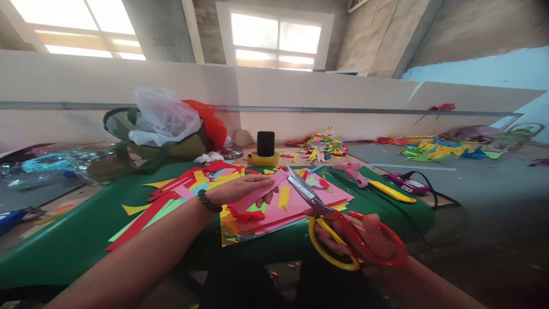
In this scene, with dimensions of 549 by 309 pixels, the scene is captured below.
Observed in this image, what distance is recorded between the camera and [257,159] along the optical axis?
0.554 metres

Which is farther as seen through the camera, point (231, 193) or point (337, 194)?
point (337, 194)

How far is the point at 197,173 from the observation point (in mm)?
456

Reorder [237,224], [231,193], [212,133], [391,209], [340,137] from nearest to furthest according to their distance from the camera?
[231,193] < [237,224] < [391,209] < [212,133] < [340,137]

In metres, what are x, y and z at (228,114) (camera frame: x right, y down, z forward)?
(-0.238, -0.272, 0.696)

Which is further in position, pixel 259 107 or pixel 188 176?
pixel 259 107

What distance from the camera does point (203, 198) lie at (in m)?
0.219

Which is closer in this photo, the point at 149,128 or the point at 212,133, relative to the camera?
the point at 149,128

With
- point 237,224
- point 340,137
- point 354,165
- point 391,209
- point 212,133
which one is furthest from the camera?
point 340,137

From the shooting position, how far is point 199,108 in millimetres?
442

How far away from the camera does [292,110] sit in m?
0.703

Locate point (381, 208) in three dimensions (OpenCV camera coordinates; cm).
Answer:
(26.7, 18.1, 33.8)

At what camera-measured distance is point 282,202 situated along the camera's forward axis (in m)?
0.340

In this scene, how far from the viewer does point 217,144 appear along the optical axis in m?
0.688

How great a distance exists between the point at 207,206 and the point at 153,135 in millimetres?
372

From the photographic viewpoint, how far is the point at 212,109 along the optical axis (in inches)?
18.17

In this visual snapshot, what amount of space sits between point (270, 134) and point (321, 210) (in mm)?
432

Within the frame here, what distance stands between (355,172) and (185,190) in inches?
20.42

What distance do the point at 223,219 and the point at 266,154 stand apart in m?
0.350

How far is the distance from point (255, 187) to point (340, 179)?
1.156 ft

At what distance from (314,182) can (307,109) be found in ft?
1.727

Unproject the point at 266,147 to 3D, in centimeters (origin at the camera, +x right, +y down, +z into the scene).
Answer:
(-3.4, -4.2, 57.0)

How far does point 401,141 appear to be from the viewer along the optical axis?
92.9 cm
